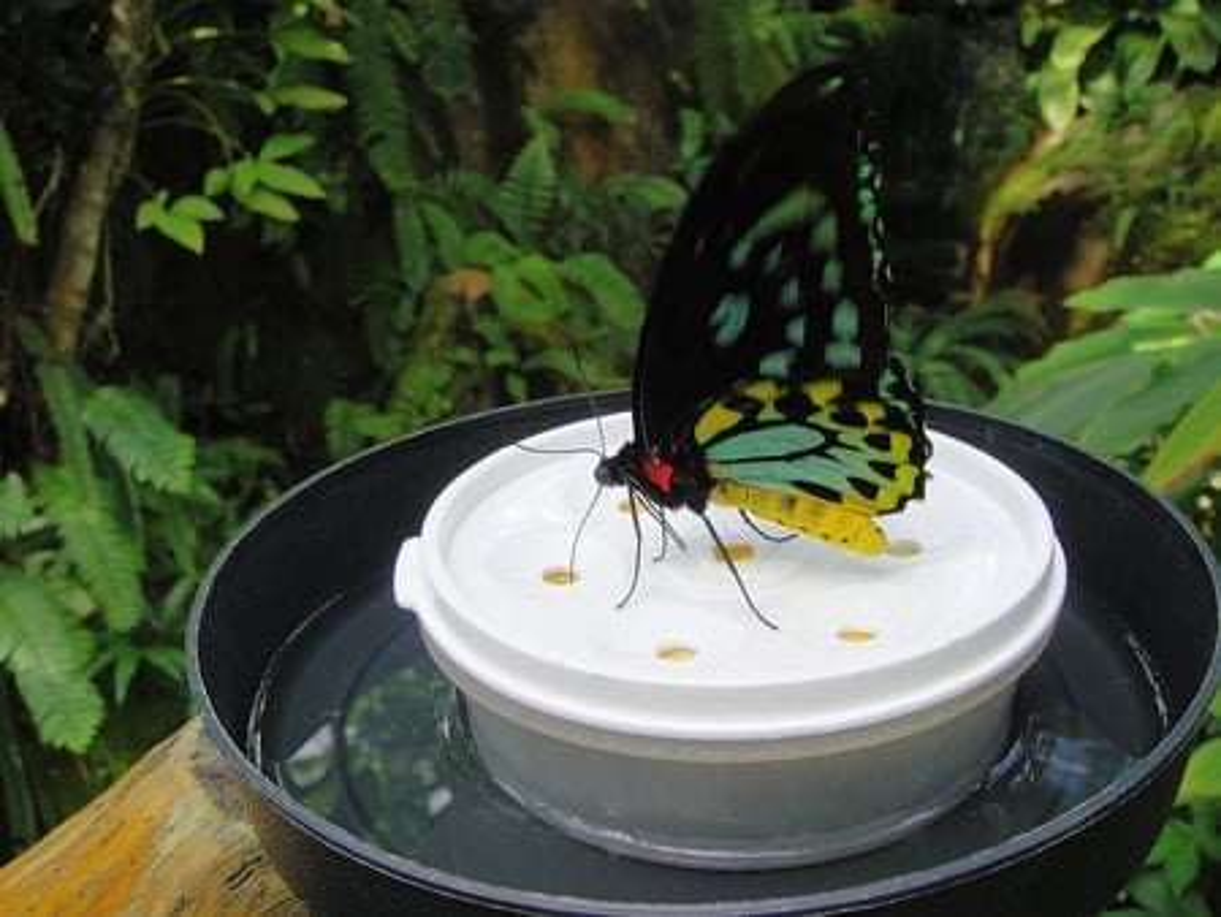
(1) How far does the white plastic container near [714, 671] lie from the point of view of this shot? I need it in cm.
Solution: I'd estimate 48 cm.
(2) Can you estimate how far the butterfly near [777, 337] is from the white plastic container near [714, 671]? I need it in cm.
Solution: roughly 9 cm
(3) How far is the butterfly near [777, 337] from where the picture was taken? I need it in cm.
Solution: It's 51 cm away.
